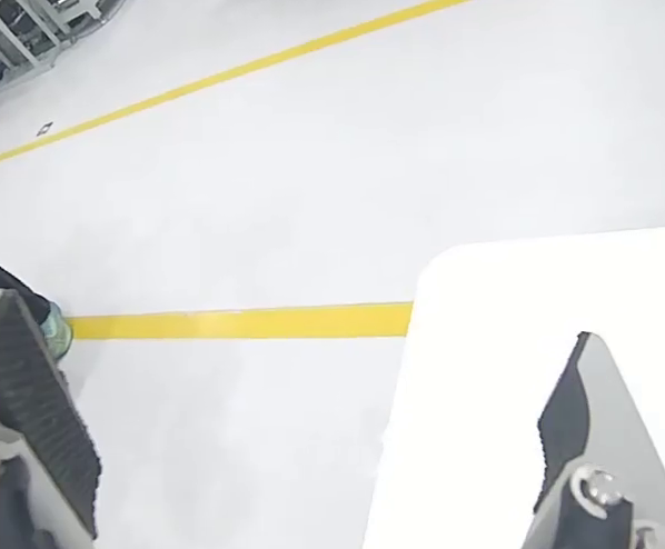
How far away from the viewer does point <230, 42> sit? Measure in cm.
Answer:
Around 280.0 cm.
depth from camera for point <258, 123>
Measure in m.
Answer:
Around 2.197 m.
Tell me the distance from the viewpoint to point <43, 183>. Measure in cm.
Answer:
Around 284.5 cm.
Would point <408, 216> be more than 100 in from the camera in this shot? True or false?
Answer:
False.
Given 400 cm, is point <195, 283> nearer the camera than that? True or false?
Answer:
True.
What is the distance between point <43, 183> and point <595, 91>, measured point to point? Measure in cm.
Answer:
Around 266.3 cm.
